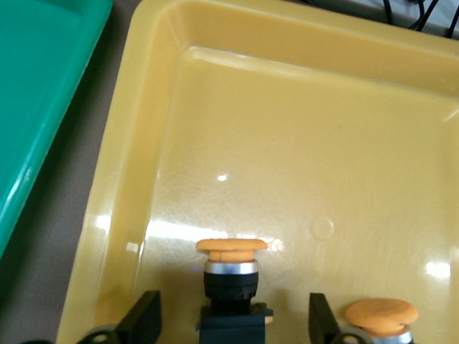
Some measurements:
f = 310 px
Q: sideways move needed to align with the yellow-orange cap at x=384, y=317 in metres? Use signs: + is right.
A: +0.079
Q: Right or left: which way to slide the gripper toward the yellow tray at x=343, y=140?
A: right
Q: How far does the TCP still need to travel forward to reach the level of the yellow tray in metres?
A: 0.062
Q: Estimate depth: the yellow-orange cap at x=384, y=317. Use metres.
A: 0.166
